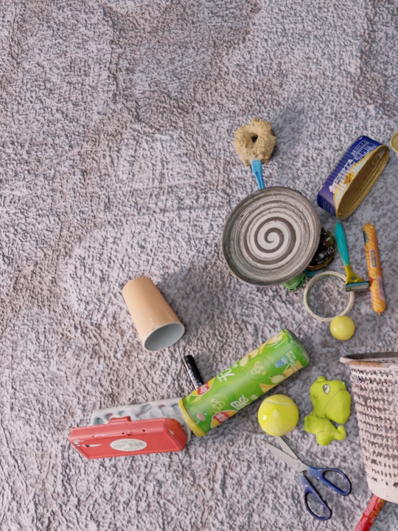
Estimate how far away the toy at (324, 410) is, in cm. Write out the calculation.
Edge pixels: (334, 380), (322, 445)
True size across the view ~ 10.6 cm
Size in pixels = sqrt((334 - 322)**2 + (445 - 380)**2) = 66 px
Focal length ~ 680 px
Depth = focal length * true size / size in pixels = 680 * 10.6 / 66 = 109.2 cm
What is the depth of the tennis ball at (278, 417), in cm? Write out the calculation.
Edge pixels: (278, 394), (278, 436)
True size across the view ~ 6.8 cm
Size in pixels = 436 - 394 = 42 px
Depth = focal length * true size / size in pixels = 680 * 6.8 / 42 = 110.1 cm
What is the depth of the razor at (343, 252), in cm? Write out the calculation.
Edge pixels: (340, 222), (353, 291)
True size across the view ~ 11.7 cm
Size in pixels = sqrt((353 - 340)**2 + (291 - 222)**2) = 70 px
Depth = focal length * true size / size in pixels = 680 * 11.7 / 70 = 113.7 cm
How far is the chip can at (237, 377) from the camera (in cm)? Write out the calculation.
Edge pixels: (185, 421), (302, 342)
True size across the view ~ 22.9 cm
Size in pixels = sqrt((302 - 185)**2 + (421 - 342)**2) = 141 px
Depth = focal length * true size / size in pixels = 680 * 22.9 / 141 = 110.4 cm
